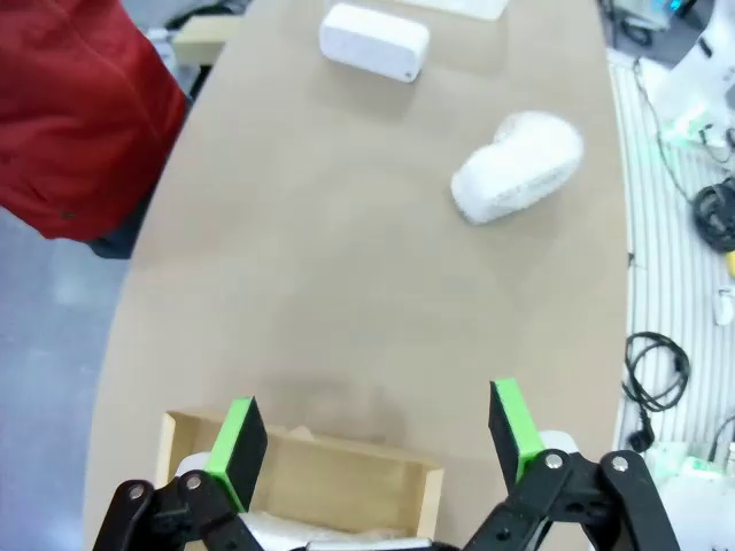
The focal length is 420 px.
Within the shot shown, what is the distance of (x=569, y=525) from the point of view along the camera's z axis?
15.15 inches

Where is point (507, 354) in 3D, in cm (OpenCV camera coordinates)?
(14.9, 7.8, 43.2)

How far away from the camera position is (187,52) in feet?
4.53

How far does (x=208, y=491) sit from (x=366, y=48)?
1.694 ft

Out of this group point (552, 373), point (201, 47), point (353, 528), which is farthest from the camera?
point (201, 47)

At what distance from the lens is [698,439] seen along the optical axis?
533mm

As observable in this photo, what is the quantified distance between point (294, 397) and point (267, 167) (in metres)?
0.27

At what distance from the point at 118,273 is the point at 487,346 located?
1431 millimetres

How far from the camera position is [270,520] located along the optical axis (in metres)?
0.35

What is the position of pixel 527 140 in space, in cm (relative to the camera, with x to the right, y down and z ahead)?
(16.9, -15.2, 40.9)

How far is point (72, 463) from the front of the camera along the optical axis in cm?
120.7

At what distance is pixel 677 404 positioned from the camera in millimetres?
546

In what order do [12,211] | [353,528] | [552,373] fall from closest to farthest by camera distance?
[353,528], [552,373], [12,211]

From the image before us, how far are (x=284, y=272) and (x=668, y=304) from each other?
2.060 ft

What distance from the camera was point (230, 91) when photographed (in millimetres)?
503

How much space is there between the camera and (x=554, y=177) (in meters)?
0.41

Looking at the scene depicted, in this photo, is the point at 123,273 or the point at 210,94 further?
the point at 123,273

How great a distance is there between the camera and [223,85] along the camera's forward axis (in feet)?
1.66

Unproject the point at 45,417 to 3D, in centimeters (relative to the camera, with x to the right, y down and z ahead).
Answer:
(-128.9, 53.7, 123.9)

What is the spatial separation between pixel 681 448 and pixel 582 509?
0.67 m

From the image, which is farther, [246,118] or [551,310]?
[246,118]

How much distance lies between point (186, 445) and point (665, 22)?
9.840 feet

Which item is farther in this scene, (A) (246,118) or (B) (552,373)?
(A) (246,118)
